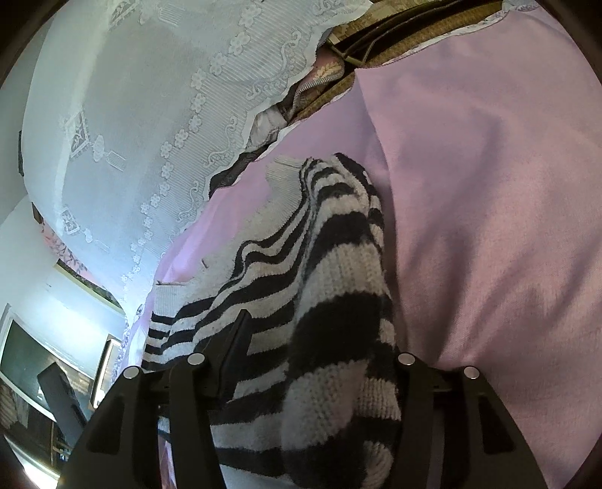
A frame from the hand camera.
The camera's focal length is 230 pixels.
Prompt: How far would I have to move to get from the pink sheet at column 489, row 188 to the sweater at column 331, row 301 in a straight line, in cm? Just the number.
Response: 8.5

Prompt: Between the surface at column 122, row 182 and the pink sheet at column 489, row 188, what's closest to the camera?
Response: pink sheet at column 489, row 188

Prompt: Find the depth of the sweater at column 331, row 301. [cm] Just the number.
Response: 6.9

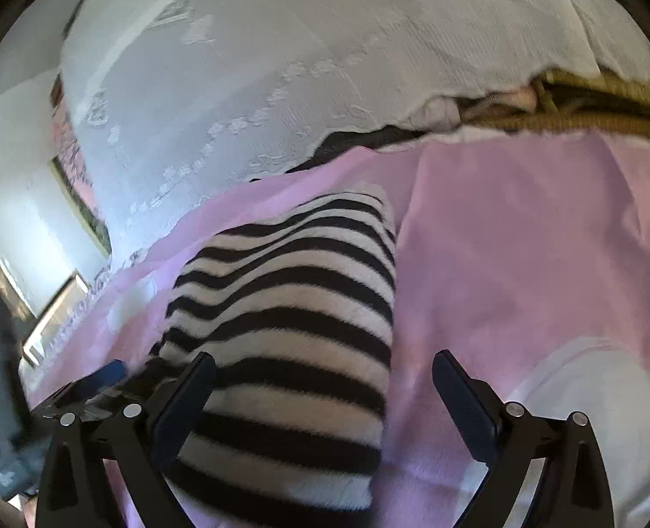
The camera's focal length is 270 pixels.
Prompt: How far would I have to move to get from the pink blanket at column 521, row 252 to the surface at column 209, row 117 in a straight line, in cm? Just the number.
Response: 65.6

Prompt: Between the surface at column 99, row 340 and the surface at column 227, row 146, what's closest to the camera?
Response: surface at column 99, row 340

Prompt: Find the depth of the surface at column 351, row 84. [cm] Just the number.
Response: 41.9

